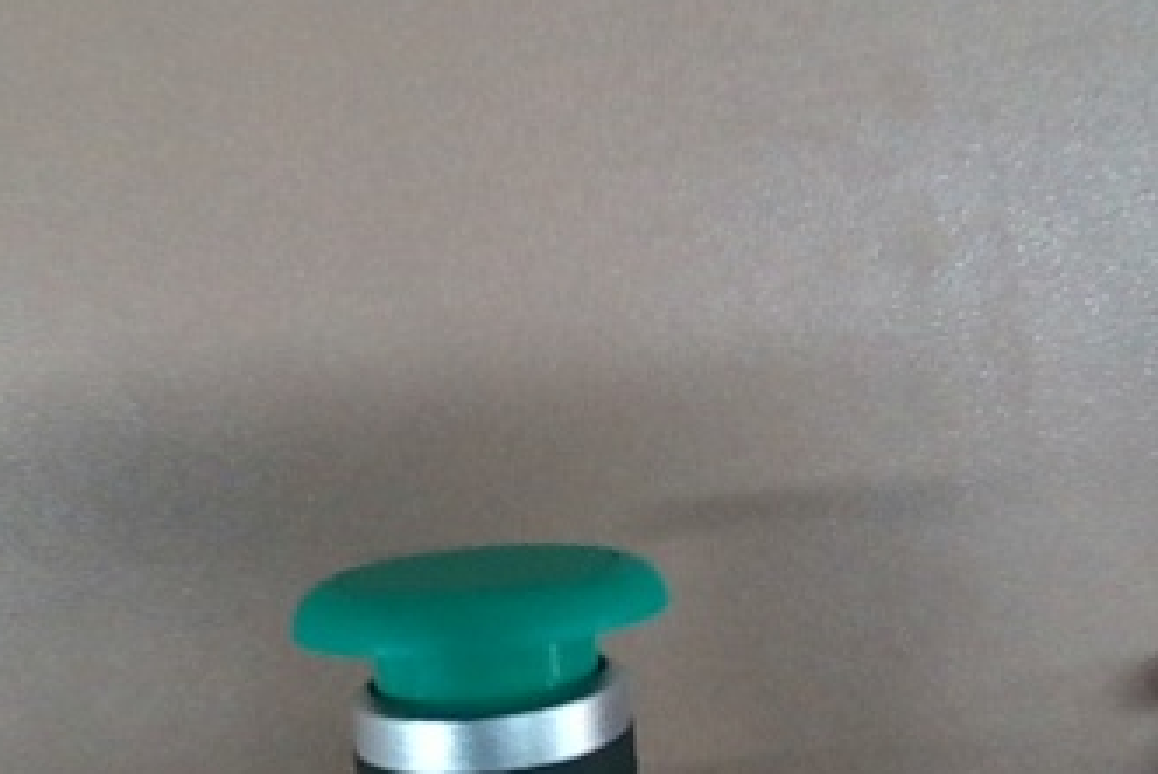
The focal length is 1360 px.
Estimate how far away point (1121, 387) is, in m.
0.182
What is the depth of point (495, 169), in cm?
18.3
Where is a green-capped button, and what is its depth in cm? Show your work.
Position in the image: (467, 632)
Edge pixels: (318, 651), (661, 608)
Span in pixels = sqrt((661 - 318)^2 + (651 - 608)^2) = 346 px
Physical span: about 3.5 cm
Depth = focal length * physical span / span in pixels = 1360 * 3.5 / 346 = 13.8 cm
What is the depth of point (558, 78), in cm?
18.1
